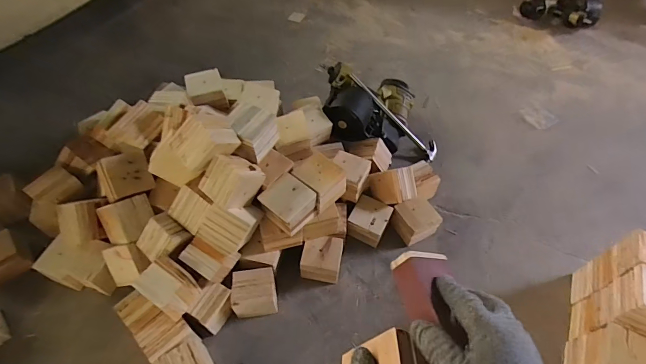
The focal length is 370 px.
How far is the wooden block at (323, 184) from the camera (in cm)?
88.3
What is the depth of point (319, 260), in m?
0.912
